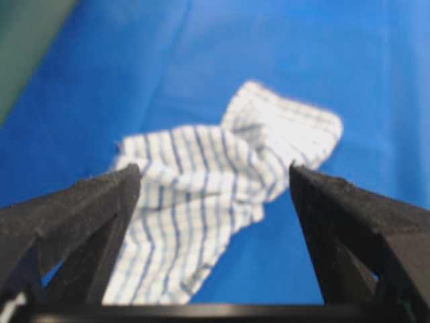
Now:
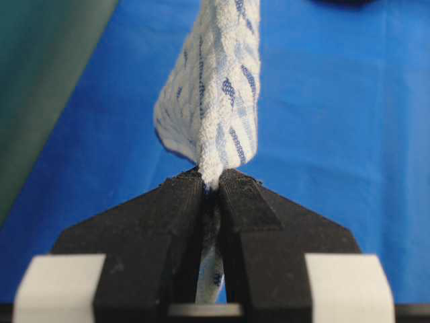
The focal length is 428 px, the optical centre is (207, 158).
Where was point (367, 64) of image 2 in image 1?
[372, 33]
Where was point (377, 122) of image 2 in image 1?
[387, 92]
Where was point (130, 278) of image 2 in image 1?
on the gripper
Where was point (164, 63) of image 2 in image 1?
[146, 33]
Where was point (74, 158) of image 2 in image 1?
[40, 133]
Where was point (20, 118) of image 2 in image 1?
out of view
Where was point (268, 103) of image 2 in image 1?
[263, 74]
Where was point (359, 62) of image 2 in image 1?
[363, 30]
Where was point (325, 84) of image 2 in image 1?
[326, 53]
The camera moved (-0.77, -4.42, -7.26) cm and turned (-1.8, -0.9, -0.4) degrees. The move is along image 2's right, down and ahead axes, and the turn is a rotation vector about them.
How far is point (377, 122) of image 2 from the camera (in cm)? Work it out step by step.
Match in image 1: (387, 92)
Lens distortion: small
With the camera's turn undone = (387, 92) rotated by (1.8, 0.9, 0.4) degrees = (396, 79)
Shift in y = 79 − 122 = -43 px
Pixels from centre = 79 − 158 = -79 px
Depth = (focal length × move down − pixels from centre × move ahead) ÷ shift = (428 × (-4.42) − (-79) × (-7.26)) ÷ (-43) = (-1891.76 − 573.54) ÷ (-43) = -2465.3 ÷ (-43) = 57.3 cm
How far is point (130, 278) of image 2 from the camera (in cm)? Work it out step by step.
Match in image 1: it moves with the camera, so can't triangulate
Depth by eye ≈ 8.1 cm
